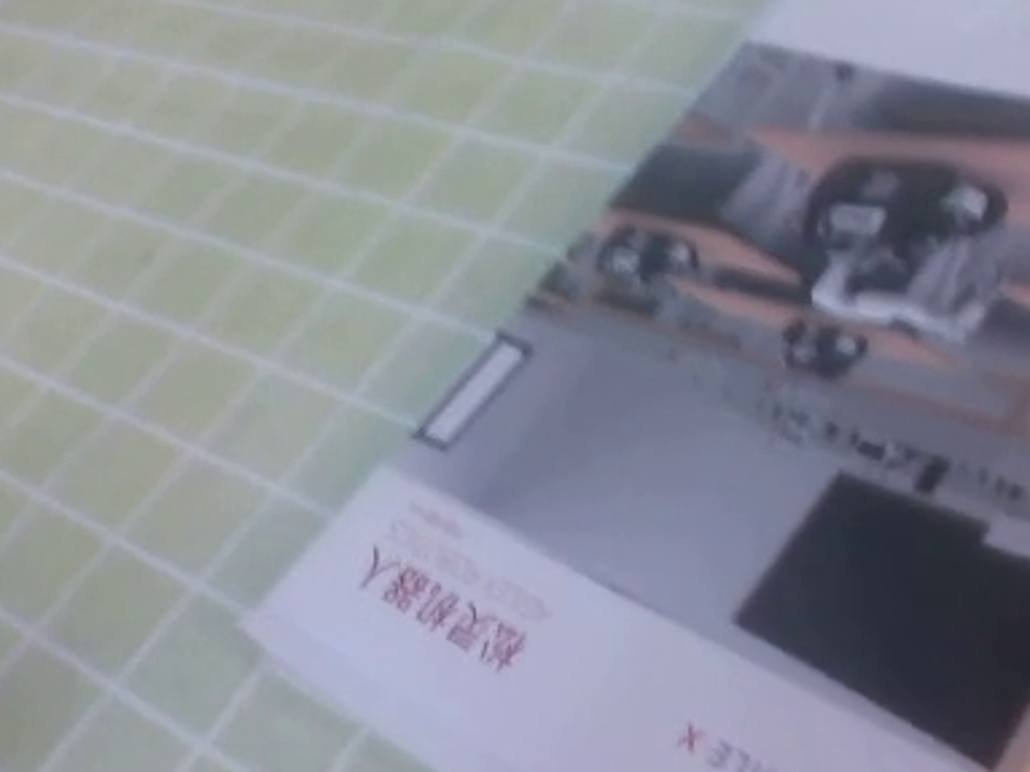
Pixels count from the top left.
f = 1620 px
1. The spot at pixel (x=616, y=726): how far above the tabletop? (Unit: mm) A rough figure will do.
around 29 mm
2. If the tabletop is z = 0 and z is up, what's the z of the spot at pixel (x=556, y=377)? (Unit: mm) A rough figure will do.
around 30 mm
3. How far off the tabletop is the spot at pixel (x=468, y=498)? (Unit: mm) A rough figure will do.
around 30 mm
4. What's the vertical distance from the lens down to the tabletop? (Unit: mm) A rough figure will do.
around 350 mm
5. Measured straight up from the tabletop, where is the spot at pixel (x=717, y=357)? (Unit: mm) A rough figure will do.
around 30 mm
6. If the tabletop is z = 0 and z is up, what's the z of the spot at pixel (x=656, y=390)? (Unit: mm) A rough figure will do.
around 29 mm
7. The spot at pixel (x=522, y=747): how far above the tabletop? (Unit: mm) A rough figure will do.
around 29 mm
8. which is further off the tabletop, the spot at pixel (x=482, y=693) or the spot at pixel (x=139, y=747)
the spot at pixel (x=482, y=693)
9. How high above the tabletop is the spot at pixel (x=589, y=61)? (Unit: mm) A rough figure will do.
around 0 mm
